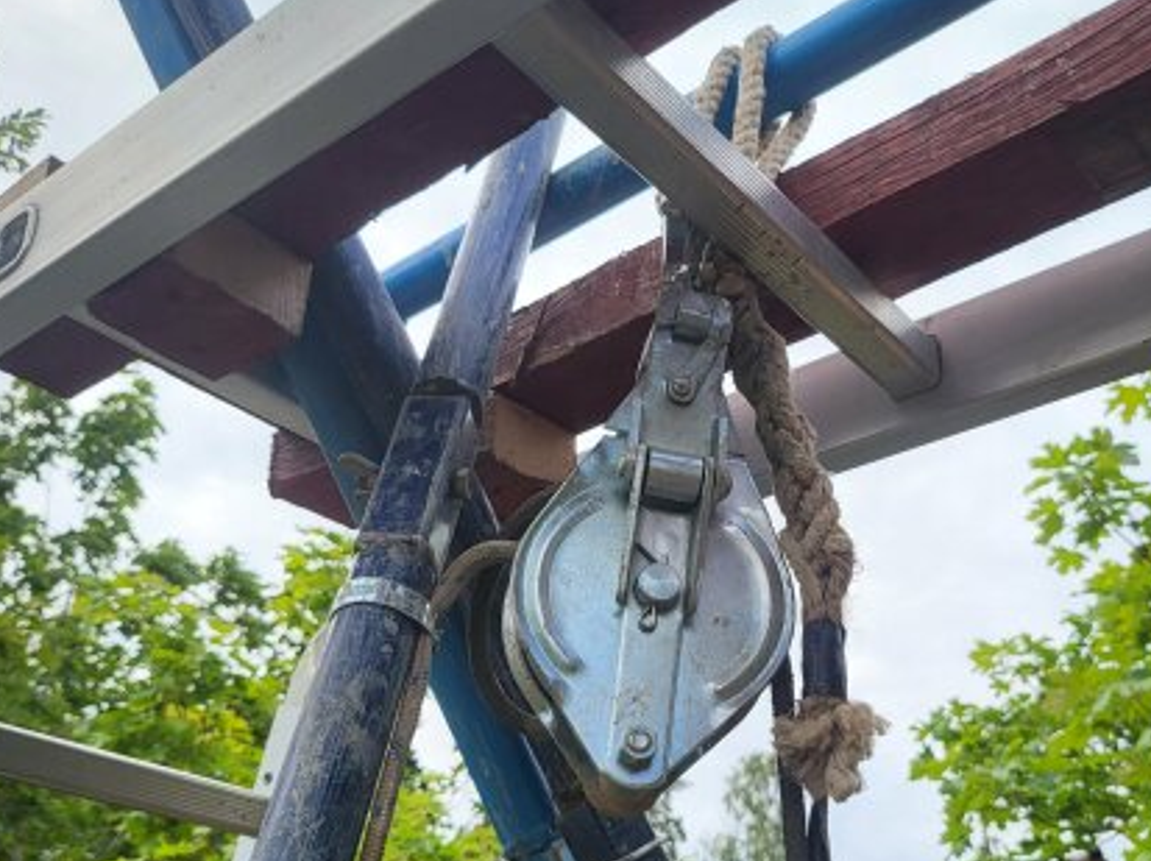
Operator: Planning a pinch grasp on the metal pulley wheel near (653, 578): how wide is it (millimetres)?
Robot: 123
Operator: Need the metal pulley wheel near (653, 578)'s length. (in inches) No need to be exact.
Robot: 9
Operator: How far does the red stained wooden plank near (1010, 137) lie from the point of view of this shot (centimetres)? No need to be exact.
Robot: 76
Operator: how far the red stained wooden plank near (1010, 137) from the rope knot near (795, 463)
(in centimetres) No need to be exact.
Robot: 20
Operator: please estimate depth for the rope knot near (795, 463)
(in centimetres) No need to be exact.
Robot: 74
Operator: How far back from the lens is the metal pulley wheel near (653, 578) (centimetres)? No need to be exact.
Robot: 67
